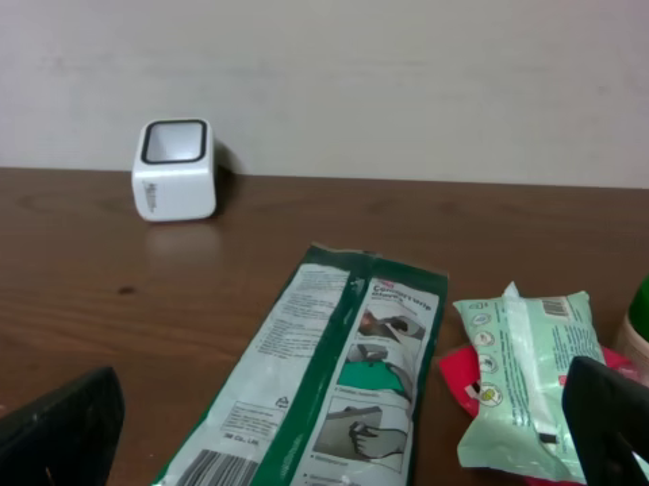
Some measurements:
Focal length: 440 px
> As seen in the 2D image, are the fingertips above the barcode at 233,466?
Yes.
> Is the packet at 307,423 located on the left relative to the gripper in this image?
Yes
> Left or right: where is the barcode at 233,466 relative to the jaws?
Left.
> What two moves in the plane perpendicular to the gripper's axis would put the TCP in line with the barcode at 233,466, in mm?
It's 57 mm left and 141 mm down.
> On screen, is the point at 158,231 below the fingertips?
No.
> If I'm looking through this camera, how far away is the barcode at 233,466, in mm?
240 mm, roughly.
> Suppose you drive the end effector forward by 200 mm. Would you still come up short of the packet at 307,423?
No
